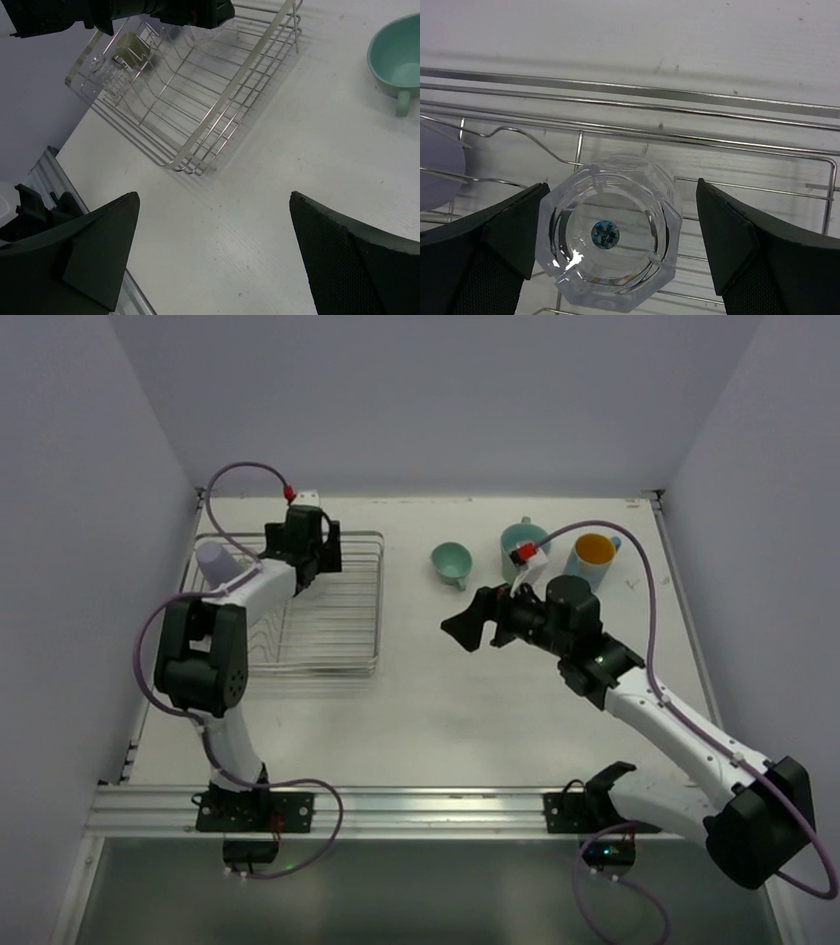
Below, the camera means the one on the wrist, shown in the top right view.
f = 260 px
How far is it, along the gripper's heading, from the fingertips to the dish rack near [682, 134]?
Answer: 8.1cm
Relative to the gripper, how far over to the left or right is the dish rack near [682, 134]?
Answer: Right 5.0cm
